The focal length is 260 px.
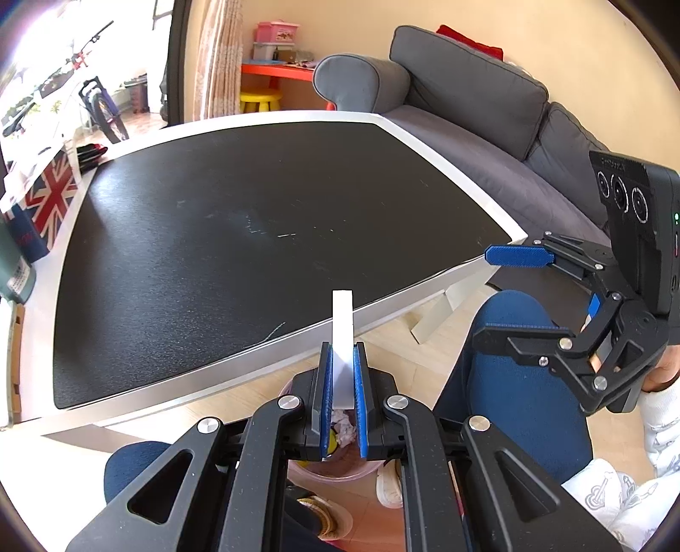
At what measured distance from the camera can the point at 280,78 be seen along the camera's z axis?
133.2 cm

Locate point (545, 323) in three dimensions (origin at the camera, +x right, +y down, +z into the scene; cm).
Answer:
(25.7, 4.4, 25.6)

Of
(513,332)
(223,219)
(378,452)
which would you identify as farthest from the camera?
(223,219)

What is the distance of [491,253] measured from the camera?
0.618 feet

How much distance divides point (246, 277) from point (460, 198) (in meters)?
0.384

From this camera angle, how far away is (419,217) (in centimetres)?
34.0

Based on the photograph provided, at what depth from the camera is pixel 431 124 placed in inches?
30.90

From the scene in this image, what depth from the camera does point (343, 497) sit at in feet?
1.505

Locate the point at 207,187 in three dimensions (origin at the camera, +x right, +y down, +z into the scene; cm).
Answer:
(-17.6, -13.2, 28.8)

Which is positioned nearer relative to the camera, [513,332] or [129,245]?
[513,332]

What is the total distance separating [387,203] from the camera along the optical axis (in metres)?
0.342

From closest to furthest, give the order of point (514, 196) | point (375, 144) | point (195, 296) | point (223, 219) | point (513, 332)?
point (513, 332) < point (195, 296) < point (223, 219) < point (375, 144) < point (514, 196)

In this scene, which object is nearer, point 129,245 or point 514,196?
point 129,245

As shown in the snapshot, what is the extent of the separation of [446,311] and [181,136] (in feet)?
2.375

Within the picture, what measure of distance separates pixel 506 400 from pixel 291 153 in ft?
1.503

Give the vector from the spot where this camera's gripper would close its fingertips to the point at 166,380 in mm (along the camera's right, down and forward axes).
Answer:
(-131, 34, 23)

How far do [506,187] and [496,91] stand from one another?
604 mm

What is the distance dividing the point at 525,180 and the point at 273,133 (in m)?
0.860

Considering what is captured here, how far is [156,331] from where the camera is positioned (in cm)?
17.2

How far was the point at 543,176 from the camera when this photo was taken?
0.920 meters

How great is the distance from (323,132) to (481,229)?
0.354 meters

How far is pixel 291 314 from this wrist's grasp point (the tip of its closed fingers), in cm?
9.3

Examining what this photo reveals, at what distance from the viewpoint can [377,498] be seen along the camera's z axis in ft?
1.528

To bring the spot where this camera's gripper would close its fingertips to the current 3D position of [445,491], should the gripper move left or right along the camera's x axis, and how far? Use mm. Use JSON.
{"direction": "right", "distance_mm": 24}

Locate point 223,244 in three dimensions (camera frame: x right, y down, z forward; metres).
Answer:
(-0.119, -0.044, 0.239)

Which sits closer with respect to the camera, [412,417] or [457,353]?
[412,417]

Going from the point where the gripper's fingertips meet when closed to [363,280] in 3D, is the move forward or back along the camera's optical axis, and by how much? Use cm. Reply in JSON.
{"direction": "forward", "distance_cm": 11.9}
